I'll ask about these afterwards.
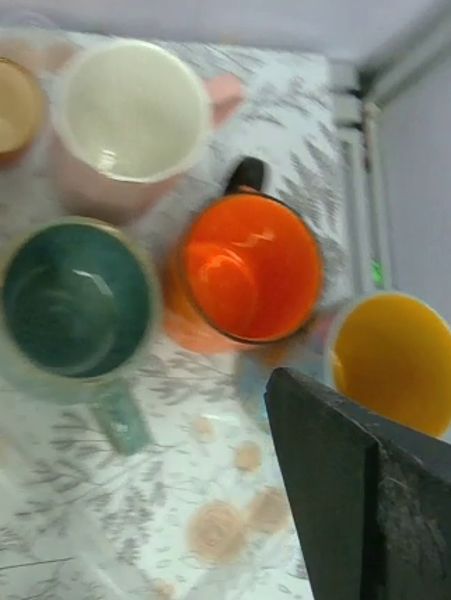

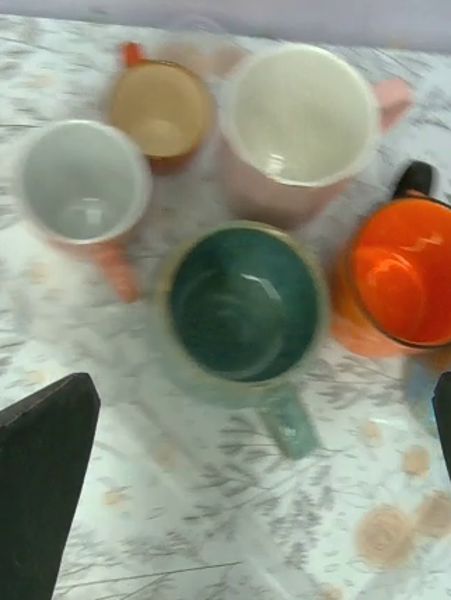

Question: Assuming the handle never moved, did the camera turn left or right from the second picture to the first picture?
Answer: Right

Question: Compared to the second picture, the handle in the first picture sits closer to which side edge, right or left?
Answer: Left

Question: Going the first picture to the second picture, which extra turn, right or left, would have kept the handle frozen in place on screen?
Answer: Right

